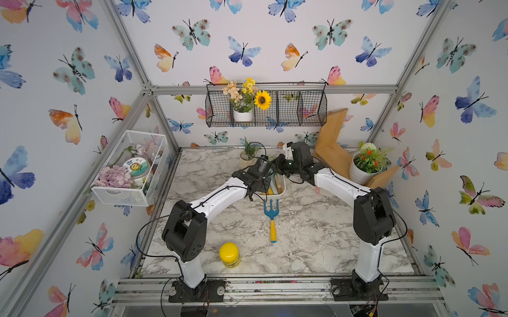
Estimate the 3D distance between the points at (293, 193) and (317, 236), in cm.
23.9
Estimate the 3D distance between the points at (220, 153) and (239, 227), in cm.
48.5
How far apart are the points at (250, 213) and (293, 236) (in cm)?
22.6
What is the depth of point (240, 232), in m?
0.905
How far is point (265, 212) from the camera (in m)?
0.964
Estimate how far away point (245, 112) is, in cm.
90.3
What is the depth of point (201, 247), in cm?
50.6
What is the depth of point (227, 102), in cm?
88.8
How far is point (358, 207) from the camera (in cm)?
51.1
